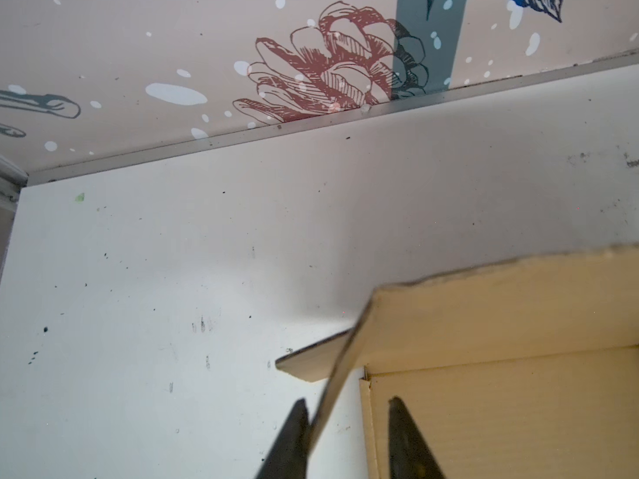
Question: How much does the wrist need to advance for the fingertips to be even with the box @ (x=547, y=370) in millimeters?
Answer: 136

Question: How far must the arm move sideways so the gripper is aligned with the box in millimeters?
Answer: right by 191

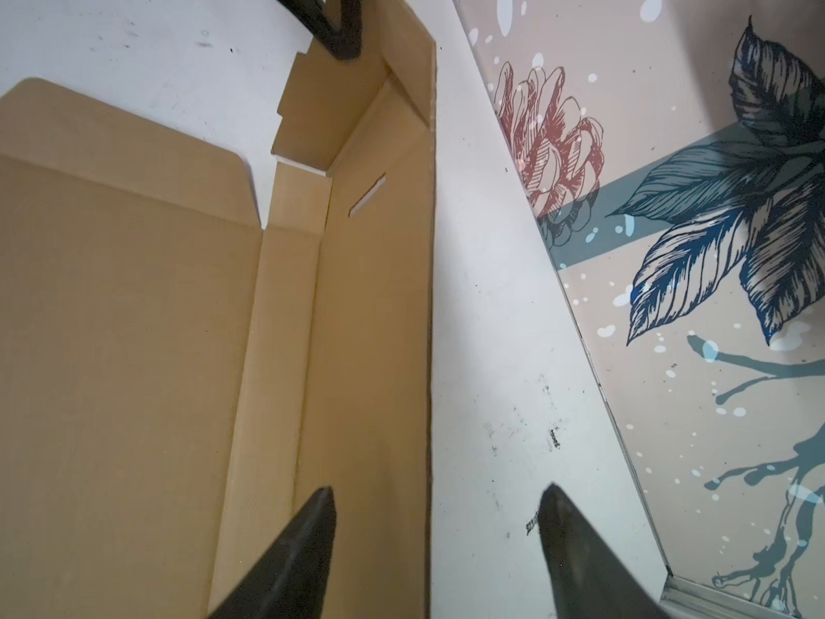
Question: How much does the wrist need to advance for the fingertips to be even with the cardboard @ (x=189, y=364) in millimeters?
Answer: 130

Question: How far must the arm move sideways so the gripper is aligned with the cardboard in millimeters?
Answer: left by 171

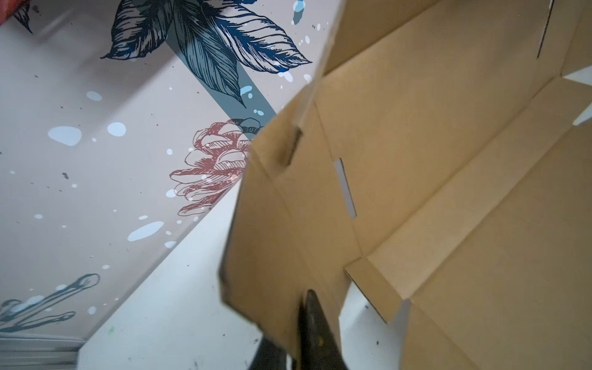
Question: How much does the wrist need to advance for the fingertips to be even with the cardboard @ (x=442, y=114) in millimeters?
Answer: 117

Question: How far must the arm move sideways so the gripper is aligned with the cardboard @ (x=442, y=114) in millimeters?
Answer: right by 125

